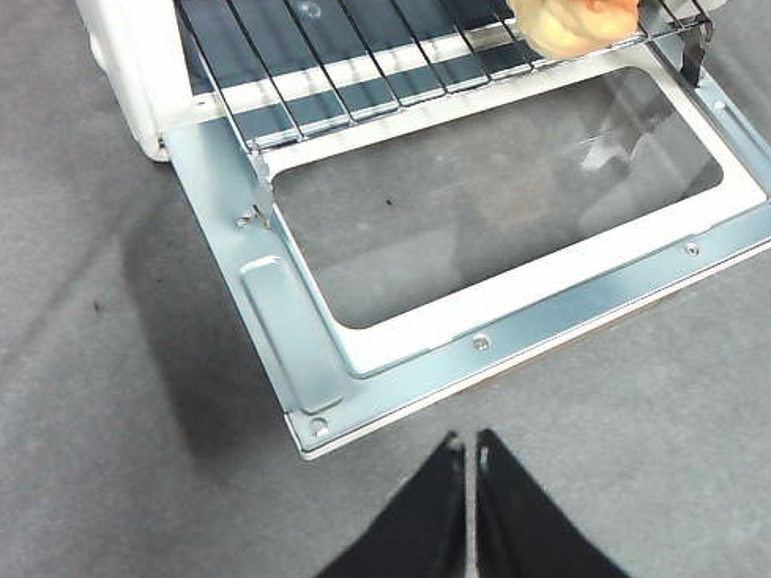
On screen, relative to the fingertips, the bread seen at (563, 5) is higher.
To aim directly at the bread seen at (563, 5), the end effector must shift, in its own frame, up.
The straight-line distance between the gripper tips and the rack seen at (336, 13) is 327 millimeters.
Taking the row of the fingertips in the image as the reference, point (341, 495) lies below it.
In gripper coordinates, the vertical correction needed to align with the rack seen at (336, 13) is 72 millimeters up.
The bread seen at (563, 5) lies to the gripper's right.
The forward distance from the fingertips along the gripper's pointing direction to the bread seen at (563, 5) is 182 millimeters.
